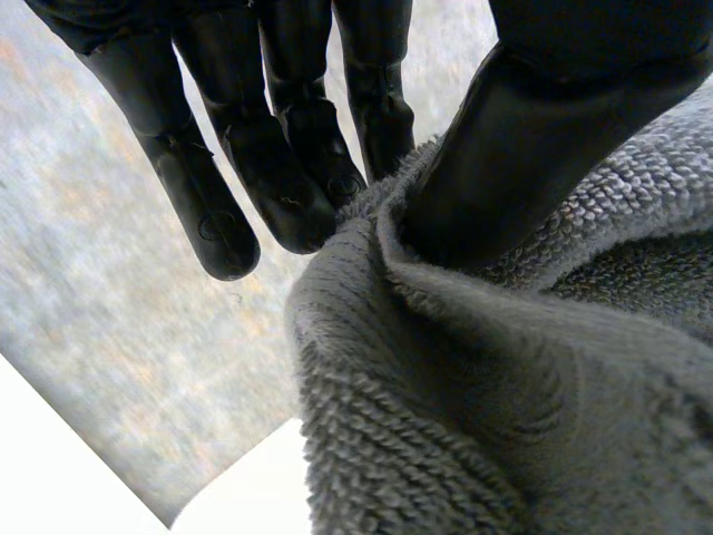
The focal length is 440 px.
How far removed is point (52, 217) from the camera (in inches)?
20.58

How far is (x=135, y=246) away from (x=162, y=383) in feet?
0.61

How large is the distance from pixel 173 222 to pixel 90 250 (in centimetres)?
10.3

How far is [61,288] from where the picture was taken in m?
0.53

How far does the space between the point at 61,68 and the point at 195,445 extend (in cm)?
50.7

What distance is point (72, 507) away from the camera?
0.47 metres

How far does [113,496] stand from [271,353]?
0.26 m

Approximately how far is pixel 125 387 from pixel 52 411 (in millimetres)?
82

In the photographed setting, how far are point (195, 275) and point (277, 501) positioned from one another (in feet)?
1.00

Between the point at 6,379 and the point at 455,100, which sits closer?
the point at 6,379

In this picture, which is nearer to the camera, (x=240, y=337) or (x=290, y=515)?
(x=290, y=515)

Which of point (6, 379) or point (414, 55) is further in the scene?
point (414, 55)

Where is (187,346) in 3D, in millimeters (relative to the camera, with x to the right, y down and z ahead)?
(-230, 101, 590)

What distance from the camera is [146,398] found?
57.8cm

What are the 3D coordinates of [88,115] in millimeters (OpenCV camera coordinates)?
(-330, -191, 532)

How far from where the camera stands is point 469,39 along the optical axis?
68.5 centimetres

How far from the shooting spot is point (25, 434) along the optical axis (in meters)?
0.48

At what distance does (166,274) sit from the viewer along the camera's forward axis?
1.888 ft

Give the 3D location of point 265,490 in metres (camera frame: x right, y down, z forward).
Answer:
(-0.116, 0.277, 0.547)

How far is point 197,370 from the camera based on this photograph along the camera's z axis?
59.7 centimetres

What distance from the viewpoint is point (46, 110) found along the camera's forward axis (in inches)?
20.26
